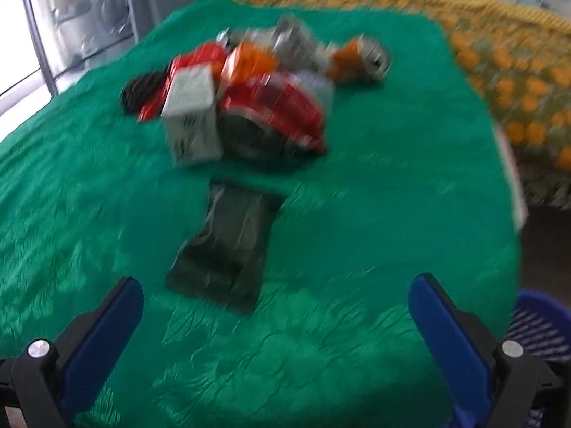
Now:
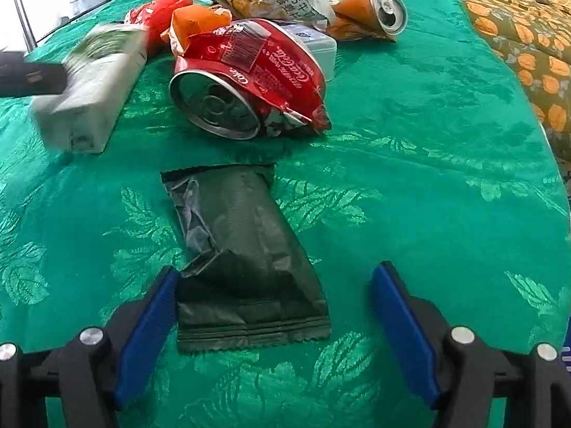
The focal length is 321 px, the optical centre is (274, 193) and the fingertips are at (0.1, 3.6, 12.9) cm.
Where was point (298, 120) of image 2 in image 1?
[306, 146]
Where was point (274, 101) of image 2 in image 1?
[289, 132]
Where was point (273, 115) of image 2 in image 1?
[289, 143]
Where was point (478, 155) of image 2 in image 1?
[440, 164]
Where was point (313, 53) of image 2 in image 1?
[316, 96]
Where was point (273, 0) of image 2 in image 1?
[284, 55]
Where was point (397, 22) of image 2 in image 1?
[383, 65]
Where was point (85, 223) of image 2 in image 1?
[151, 218]
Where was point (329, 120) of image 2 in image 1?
[328, 145]
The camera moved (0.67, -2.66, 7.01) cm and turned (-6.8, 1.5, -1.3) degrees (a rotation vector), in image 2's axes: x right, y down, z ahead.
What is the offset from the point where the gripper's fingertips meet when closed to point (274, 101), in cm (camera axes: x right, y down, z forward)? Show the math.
Same point in image 1: (289, 132)
Lens distortion: small
Corrected for the turn = (289, 132) rotated by (6.8, -1.5, 1.3) degrees = (283, 92)
Shift in x = 283 − 274 = 9 px, too small to triangulate
Depth ≈ 15.1 cm
Right of the camera = (x − centre x) × depth / focal length = (274 − 274) × 15.1 / 321 = 0.0 cm
Down from the camera = (y − centre y) × depth / focal length = (101 − 193) × 15.1 / 321 = -4.3 cm
Offset = (right, down, depth) − fingertips = (0.0, -4.3, 15.1) − (0.1, 3.6, 12.9) = (-0.1, -7.9, 2.2) cm
If I closed now, would that point be between the fingertips? no
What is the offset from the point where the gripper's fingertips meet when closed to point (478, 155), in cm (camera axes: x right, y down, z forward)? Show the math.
Same point in image 1: (440, 164)
Lens distortion: too large to triangulate
Depth ≈ 16.0 cm
Right of the camera ≈ 12.0 cm
Down from the camera ≈ -2.2 cm
Offset = (right, down, depth) − fingertips = (12.0, -2.2, 16.0) − (0.1, 3.6, 12.9) = (11.9, -5.8, 3.1) cm
If I closed now, would that point be between the fingertips? no
